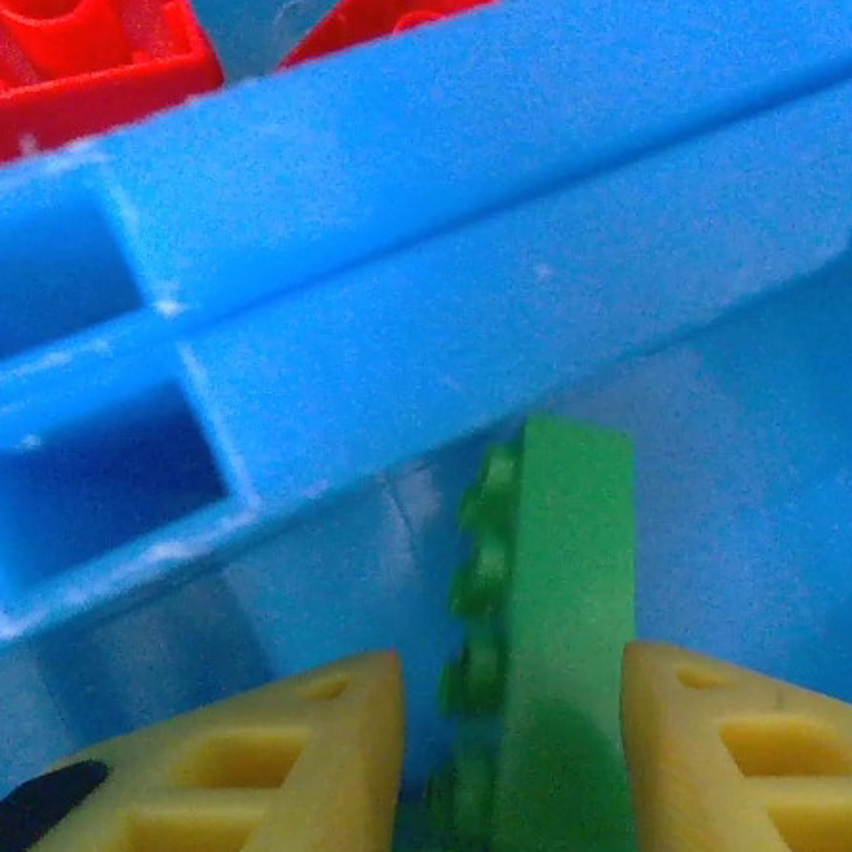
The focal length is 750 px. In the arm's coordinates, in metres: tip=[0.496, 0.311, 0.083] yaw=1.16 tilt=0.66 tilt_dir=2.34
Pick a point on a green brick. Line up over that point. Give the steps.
Green brick: at (562, 610)
Where the gripper would land: (484, 660)
Offset right in the image ~ 0.011 m
Offset up in the image ~ 0.007 m
Image right, in the arm's axes = (cos(yaw), sin(yaw)) = (cos(1.16), sin(1.16)) = (0.399, 0.917)
Image up, in the arm's axes = (-sin(yaw), cos(yaw)) = (-0.917, 0.399)
Move = offset right * image right + offset up * image up = 0.011 * (0.399, 0.917) + 0.007 * (-0.917, 0.399) = (-0.002, 0.013) m
Target = tip + move = (0.496, 0.311) + (-0.002, 0.013) = (0.494, 0.324) m
Length of the move = sqrt((-0.002)**2 + 0.013**2) = 0.013 m
Already lined up (within 0.02 m)? 0.013 < 0.02, so yes
